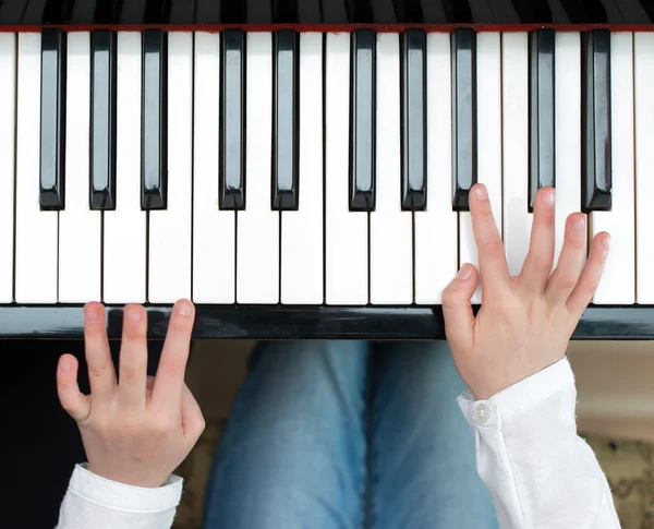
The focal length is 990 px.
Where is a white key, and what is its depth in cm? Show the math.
Position in the image: (388, 188)
Endpoints: (386, 33), (392, 303)
Span in the image = √((392 - 386)² + (303 - 33)²) = 270 px
Physical span ≈ 14.2 cm
Depth = focal length × physical span / span in the image = 990 × 14.2 / 270 = 52.1 cm
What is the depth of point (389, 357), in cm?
68.2
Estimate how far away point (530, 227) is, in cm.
52.5
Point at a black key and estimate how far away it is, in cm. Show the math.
Position in the image: (52, 118)
Endpoints: (52, 28), (52, 207)
Span in the image = 207 - 28 = 179 px
Physical span ≈ 9.4 cm
Depth = focal length × physical span / span in the image = 990 × 9.4 / 179 = 52.0 cm
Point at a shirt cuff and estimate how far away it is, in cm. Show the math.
Position in the image: (516, 396)
Endpoints: (465, 418), (571, 372)
Span in the image = √((571 - 465)² + (418 - 372)²) = 116 px
Physical span ≈ 6.2 cm
Depth = focal length × physical span / span in the image = 990 × 6.2 / 116 = 52.9 cm
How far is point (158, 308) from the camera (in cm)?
52.3
